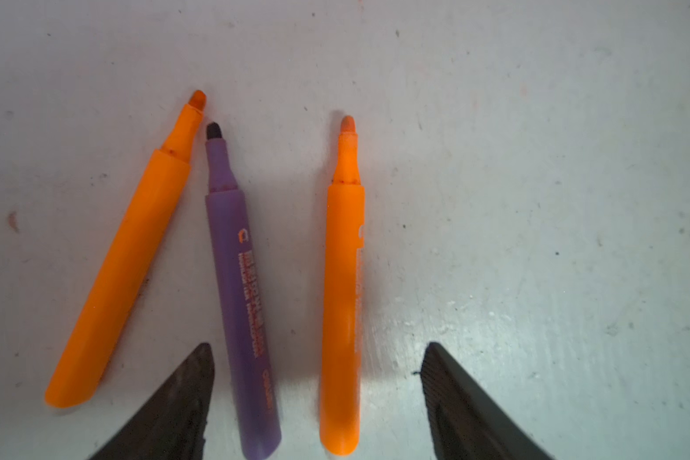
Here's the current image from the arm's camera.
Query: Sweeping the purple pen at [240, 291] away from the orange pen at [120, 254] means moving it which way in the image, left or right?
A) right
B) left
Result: A
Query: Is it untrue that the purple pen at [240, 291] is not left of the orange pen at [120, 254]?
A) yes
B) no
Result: B
